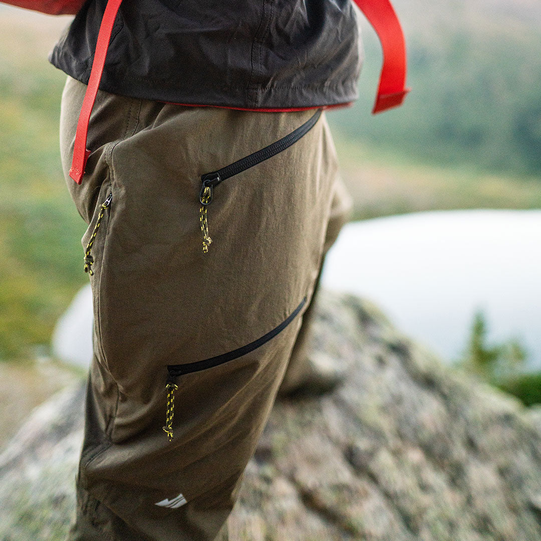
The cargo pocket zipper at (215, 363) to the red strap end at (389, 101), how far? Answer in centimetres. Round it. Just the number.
36
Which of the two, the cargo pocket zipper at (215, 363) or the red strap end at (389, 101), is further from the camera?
red strap end
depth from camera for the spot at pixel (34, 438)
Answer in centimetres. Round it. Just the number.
108
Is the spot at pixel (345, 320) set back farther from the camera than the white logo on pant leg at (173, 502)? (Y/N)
Y
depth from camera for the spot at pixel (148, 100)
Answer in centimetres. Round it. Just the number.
72
